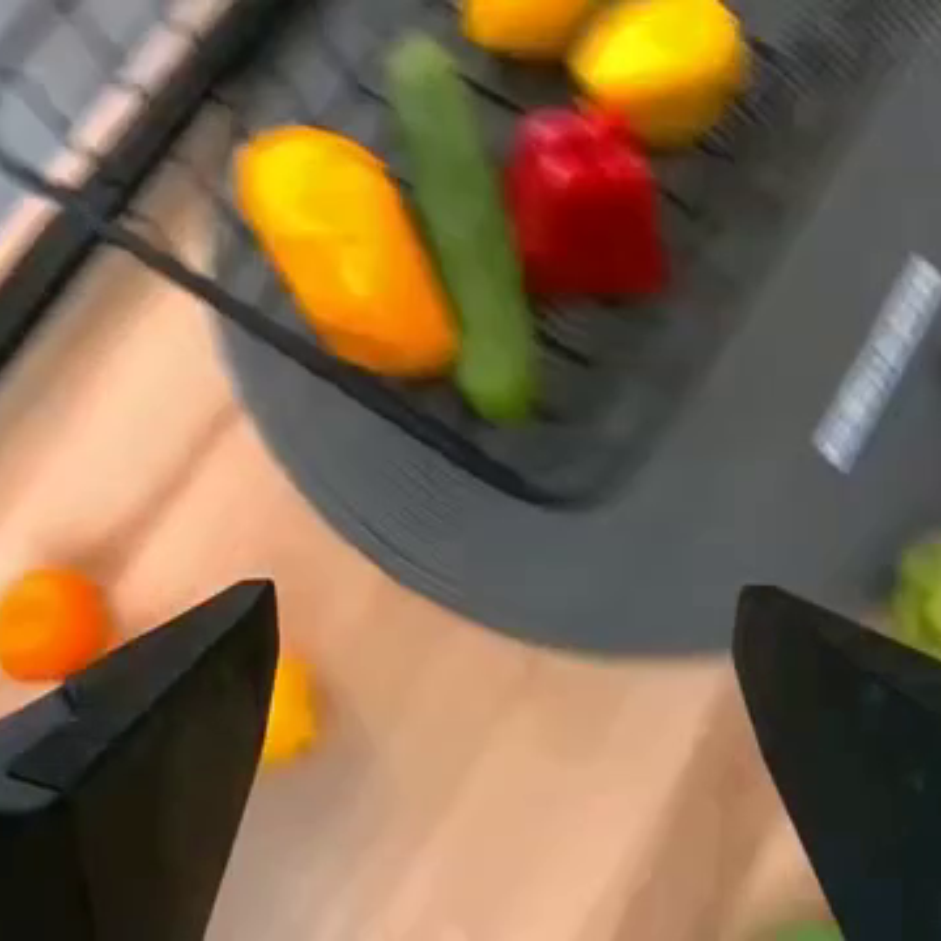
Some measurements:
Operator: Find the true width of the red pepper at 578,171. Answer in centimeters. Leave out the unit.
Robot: 5.3
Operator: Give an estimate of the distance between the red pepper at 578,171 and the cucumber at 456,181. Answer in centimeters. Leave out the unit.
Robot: 5.5
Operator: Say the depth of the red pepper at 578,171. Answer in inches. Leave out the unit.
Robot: 11.6
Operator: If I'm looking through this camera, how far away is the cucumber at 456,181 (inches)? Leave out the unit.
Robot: 12.9
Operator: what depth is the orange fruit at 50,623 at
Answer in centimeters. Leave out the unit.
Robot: 31.2
